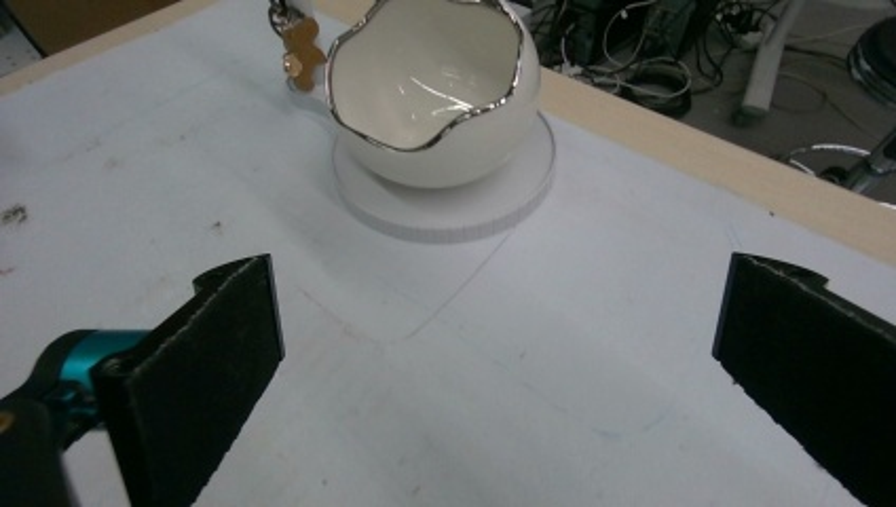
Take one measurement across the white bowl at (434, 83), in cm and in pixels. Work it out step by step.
True size ≈ 12.9 cm
Edges: (328, 94), (537, 94)
Size in pixels = 537 − 328 = 209 px
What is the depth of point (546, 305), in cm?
27.4
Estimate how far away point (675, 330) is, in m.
0.26
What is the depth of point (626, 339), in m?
0.26
